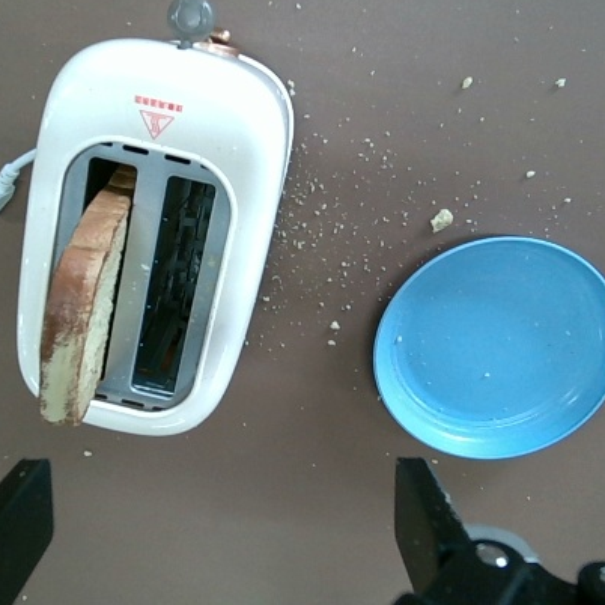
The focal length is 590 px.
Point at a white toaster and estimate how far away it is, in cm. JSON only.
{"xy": [157, 235], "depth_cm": 30.7}
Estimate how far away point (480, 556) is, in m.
0.10
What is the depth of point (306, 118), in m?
0.44
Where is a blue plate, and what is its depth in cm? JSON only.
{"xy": [501, 346], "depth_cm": 48.2}
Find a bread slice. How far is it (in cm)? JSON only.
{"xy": [82, 312], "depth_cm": 24.5}
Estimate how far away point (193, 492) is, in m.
0.55
